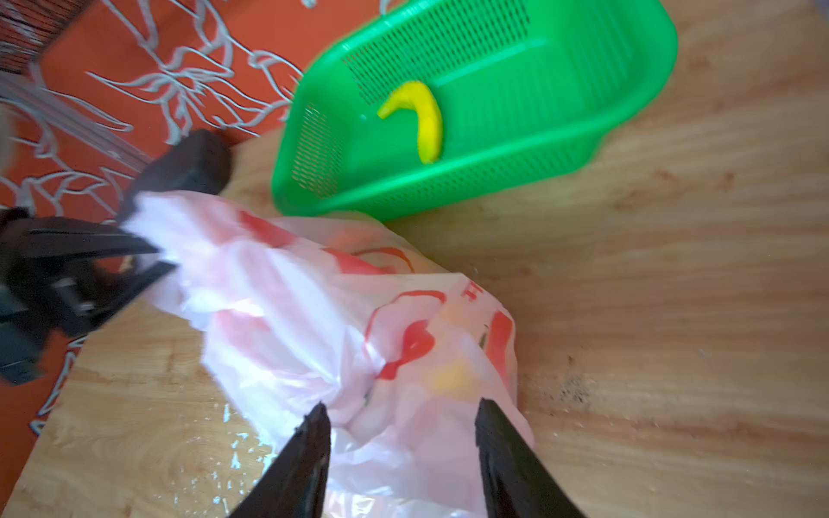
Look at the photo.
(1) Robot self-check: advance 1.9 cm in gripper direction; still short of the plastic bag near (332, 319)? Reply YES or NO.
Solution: YES
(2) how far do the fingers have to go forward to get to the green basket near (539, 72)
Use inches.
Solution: 13.9 in
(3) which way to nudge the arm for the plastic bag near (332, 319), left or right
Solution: left
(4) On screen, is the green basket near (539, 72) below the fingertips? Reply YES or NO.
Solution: NO
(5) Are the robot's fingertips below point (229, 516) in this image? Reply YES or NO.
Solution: NO
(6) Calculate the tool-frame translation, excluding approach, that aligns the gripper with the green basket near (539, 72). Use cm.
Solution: 16.2 cm to the right / 11.5 cm up
